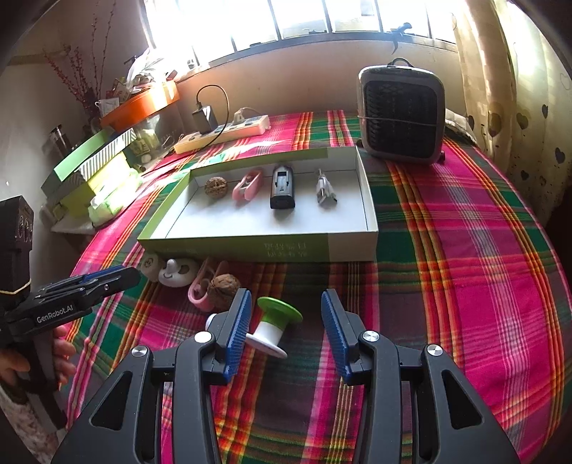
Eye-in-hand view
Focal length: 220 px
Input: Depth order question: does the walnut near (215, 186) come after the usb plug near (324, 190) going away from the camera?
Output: Yep.
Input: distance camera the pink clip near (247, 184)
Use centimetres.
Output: Approximately 26.9 centimetres.
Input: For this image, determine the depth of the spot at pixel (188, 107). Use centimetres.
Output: The depth is 59.5 centimetres.
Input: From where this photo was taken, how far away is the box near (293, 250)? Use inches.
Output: The box near (293, 250) sits about 6.9 inches away.
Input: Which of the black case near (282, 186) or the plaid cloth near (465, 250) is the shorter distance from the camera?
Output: I'd say the plaid cloth.
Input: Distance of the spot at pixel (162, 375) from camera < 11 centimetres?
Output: Yep.
